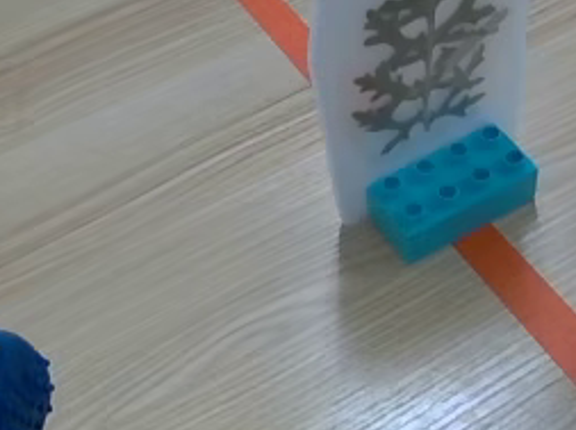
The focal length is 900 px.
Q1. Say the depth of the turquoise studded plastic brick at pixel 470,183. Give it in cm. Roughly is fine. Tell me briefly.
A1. 36 cm from the camera.

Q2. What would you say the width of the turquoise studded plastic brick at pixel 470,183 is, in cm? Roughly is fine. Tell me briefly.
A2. It measures about 4 cm.

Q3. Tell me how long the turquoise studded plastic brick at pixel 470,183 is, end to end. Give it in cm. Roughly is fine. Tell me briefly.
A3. It's 7 cm long.

